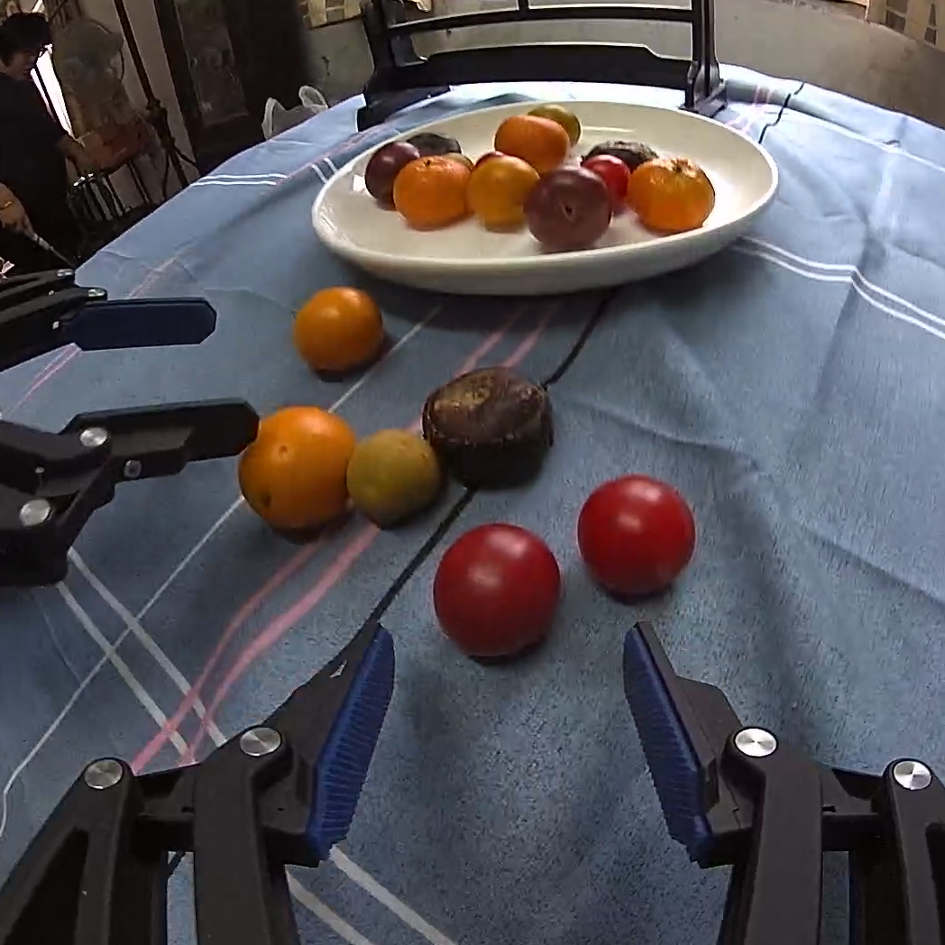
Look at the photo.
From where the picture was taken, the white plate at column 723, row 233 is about 196 mm away.
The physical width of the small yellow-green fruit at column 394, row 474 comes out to 29 mm.
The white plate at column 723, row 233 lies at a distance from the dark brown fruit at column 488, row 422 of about 130 mm.
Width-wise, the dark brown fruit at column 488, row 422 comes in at 38 mm.
